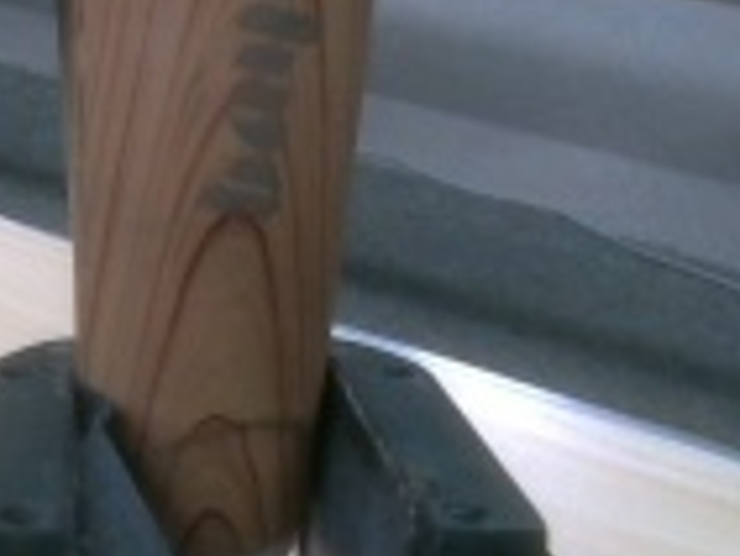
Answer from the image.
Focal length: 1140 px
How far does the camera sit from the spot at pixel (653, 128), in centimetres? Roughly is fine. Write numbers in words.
Two hundred six centimetres
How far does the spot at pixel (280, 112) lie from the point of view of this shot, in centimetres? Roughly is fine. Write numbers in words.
Nine centimetres
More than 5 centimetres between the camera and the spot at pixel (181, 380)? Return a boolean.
True
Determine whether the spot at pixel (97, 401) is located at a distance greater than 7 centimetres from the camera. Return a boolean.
True
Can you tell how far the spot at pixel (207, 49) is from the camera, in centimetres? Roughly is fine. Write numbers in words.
Nine centimetres
